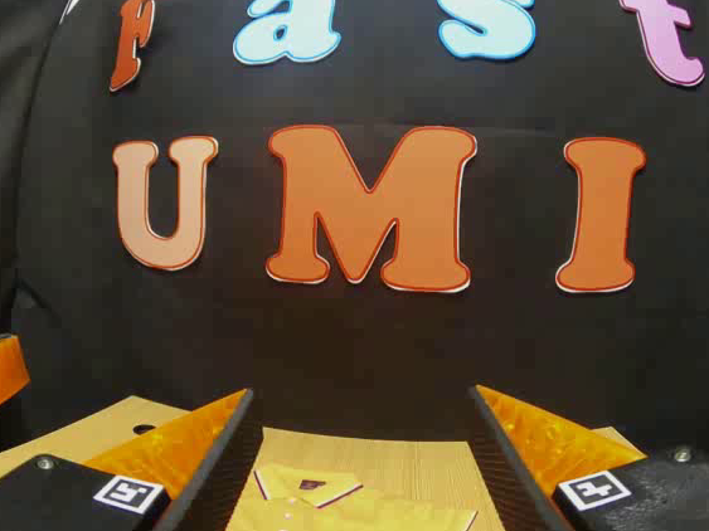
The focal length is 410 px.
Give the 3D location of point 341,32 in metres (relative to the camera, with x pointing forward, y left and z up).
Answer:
(0.638, 0.024, 0.490)

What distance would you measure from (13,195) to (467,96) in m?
0.98

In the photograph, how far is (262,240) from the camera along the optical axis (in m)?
0.71

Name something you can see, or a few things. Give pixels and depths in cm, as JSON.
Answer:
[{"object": "collar", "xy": [304, 485], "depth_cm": 56.0}]

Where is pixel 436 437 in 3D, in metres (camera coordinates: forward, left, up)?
(0.727, -0.159, -0.390)

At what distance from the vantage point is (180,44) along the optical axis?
2.237 feet

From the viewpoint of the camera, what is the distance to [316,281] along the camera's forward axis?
70.1 cm

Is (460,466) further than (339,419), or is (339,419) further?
(339,419)

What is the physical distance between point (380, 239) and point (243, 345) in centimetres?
34.9

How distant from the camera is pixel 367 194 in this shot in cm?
66.3

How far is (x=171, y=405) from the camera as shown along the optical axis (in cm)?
80.2

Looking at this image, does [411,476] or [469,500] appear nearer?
[469,500]

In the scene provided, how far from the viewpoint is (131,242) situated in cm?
74.5

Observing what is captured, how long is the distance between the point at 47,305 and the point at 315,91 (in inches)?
30.87

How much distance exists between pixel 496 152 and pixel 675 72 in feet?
1.61

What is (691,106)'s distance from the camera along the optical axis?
0.55m

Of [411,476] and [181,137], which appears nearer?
[411,476]

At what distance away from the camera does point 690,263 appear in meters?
0.60
